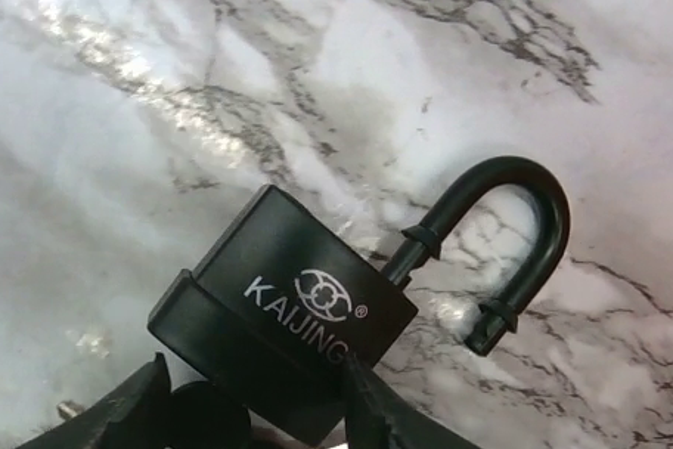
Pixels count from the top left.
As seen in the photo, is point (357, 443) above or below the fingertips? below
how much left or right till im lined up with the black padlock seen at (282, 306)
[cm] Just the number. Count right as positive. 0.7
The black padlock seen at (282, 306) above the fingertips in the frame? yes
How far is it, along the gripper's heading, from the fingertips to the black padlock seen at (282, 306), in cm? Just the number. 1.0
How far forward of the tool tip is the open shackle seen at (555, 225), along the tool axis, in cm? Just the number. 4.1
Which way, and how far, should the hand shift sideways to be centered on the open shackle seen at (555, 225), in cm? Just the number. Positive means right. 8.5
